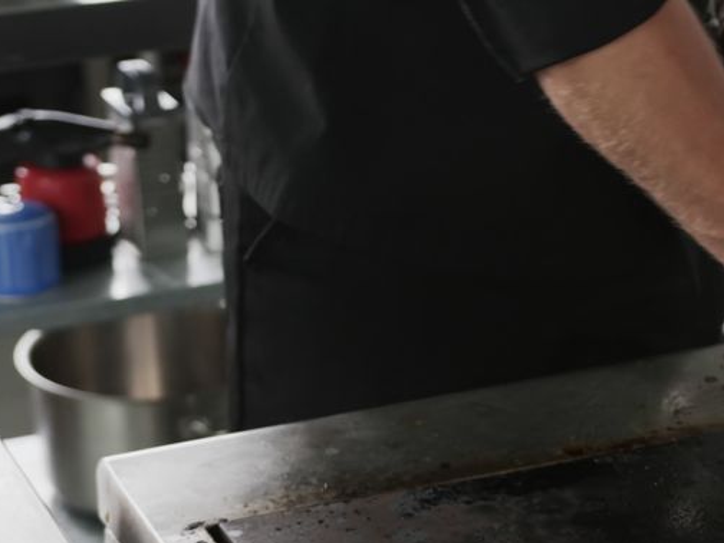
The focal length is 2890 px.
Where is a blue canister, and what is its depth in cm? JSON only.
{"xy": [16, 247], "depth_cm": 268.0}
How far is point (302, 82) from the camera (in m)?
2.034
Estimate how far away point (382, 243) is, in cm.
207.8
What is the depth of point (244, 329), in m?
2.166
